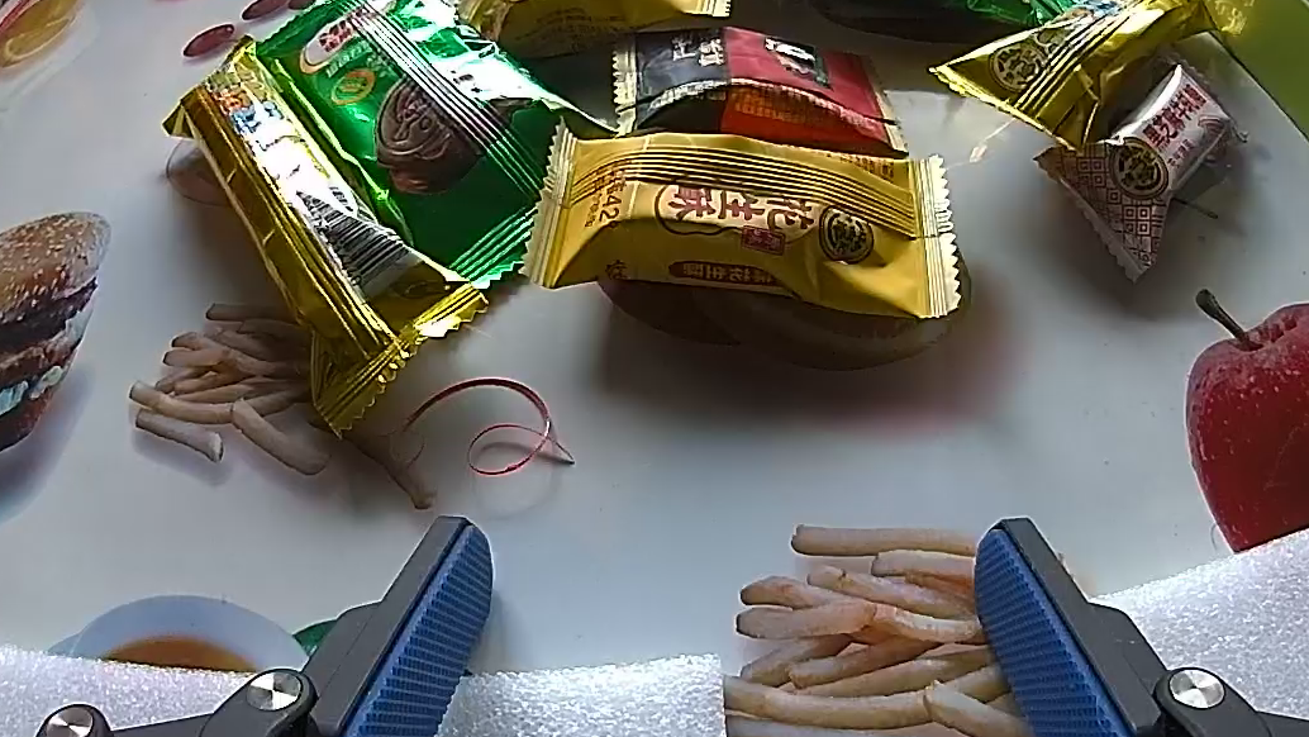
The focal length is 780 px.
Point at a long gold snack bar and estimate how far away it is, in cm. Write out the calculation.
Position in the image: (833, 231)
Edge pixels: (541, 202), (954, 239)
Size in the image = sqrt((954 - 541)^2 + (239 - 202)^2) = 415 px
Real size ≈ 7.9 cm
Depth = focal length * real size / size in the image = 780 * 7.9 / 415 = 14.8 cm
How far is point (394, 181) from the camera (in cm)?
15.6
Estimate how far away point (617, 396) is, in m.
0.138
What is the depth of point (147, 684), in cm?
9.8
